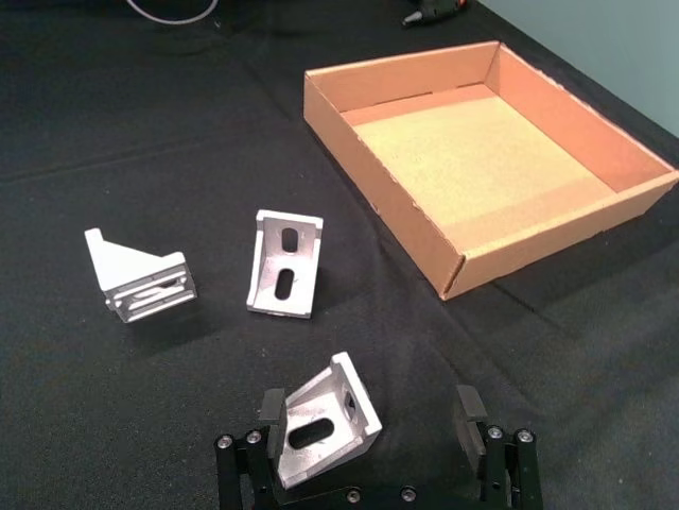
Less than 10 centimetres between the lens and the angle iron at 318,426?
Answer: Nope
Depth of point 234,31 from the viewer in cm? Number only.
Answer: 42.6
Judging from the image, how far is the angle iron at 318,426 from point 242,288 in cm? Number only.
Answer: 8.9
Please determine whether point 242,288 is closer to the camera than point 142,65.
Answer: Yep
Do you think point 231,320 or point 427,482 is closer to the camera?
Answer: point 427,482
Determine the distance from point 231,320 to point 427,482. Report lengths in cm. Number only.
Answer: 12.6
